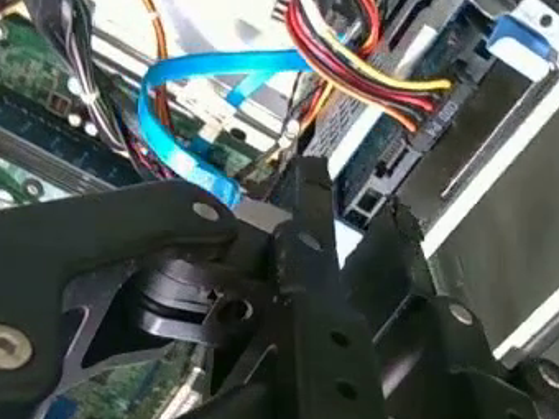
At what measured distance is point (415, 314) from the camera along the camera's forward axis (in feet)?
0.405

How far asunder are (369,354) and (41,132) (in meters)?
0.278

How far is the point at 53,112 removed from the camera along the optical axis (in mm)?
336

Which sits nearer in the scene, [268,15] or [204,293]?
[204,293]

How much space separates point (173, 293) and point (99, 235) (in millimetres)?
20

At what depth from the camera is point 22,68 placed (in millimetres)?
334

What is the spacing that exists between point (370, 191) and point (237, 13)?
164 millimetres

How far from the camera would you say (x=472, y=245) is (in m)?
0.313

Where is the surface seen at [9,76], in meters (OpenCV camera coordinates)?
(-0.135, -0.066, 0.335)

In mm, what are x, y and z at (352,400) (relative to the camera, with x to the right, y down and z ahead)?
(9, 24, 79)

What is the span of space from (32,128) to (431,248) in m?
0.213

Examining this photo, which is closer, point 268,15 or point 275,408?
point 275,408

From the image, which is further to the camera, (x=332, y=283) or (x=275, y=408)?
(x=332, y=283)

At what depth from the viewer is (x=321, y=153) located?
0.763 feet

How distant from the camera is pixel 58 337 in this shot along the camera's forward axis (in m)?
0.073

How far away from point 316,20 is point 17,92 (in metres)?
0.210

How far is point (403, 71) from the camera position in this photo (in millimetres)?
188

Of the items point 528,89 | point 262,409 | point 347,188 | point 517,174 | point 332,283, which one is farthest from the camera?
point 517,174

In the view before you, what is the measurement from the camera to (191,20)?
33.2 centimetres

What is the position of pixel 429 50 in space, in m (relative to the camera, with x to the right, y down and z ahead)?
(0.043, -0.045, 0.188)

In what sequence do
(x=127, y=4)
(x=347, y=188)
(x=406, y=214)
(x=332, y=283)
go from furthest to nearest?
(x=127, y=4), (x=347, y=188), (x=406, y=214), (x=332, y=283)

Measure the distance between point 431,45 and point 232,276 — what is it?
10.6 cm

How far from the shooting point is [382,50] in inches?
8.92
